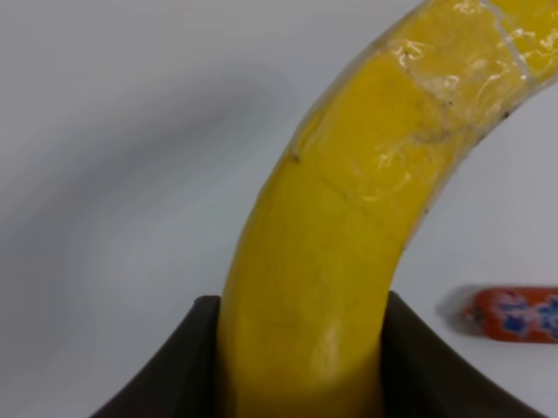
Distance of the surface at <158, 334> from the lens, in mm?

275mm

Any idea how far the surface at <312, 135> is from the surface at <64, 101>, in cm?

24cm

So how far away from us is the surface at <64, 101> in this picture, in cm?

29cm

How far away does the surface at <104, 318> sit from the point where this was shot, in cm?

28cm

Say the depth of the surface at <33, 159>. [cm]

29cm

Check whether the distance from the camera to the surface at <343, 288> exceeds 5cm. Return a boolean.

true

